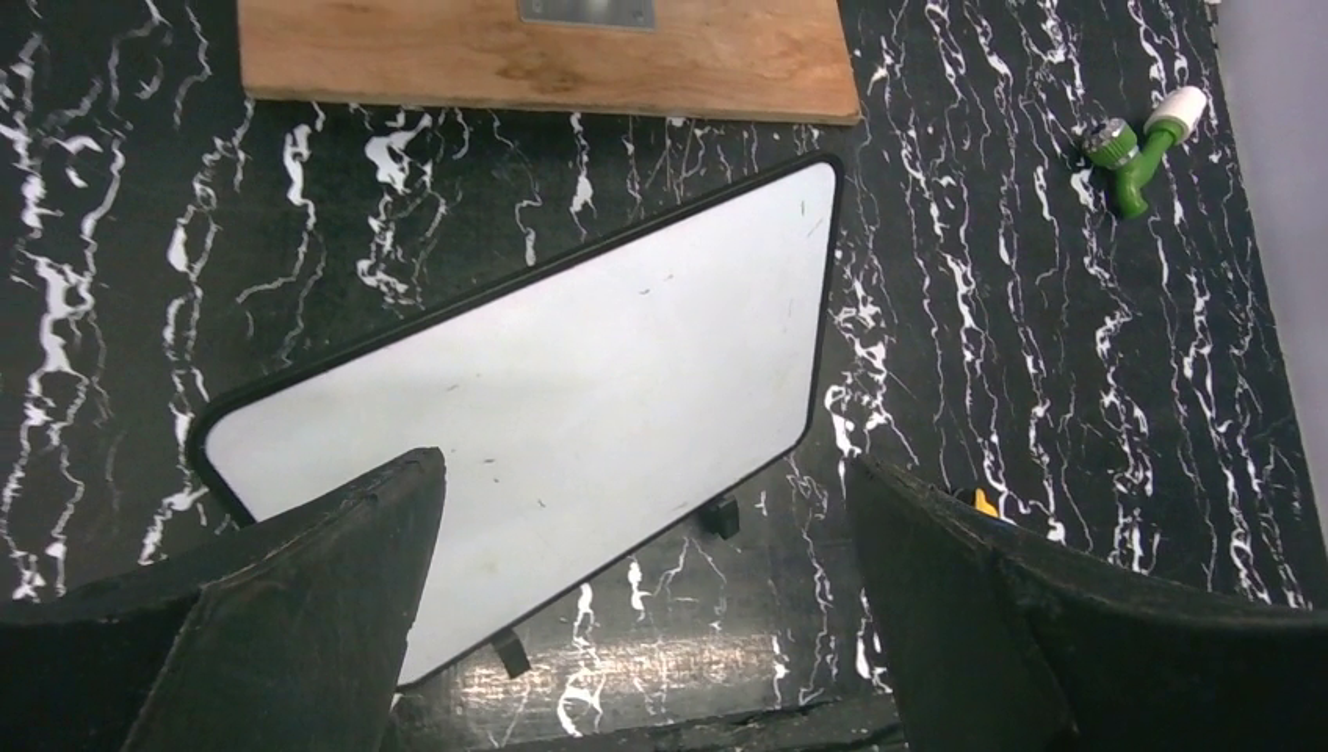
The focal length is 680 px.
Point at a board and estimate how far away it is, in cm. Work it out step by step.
Location: (739, 58)
Edge pixels: (241, 61), (849, 61)
Apparent size = 849 - 241 = 608 px
Physical size: about 43.6 cm
Distance from the camera = focal length * physical size / apparent size = 680 * 43.6 / 608 = 48.8 cm
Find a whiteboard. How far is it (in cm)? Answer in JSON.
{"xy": [602, 387], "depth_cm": 30.5}
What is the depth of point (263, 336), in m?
0.384
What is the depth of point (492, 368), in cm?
26.0
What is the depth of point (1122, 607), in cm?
6.4
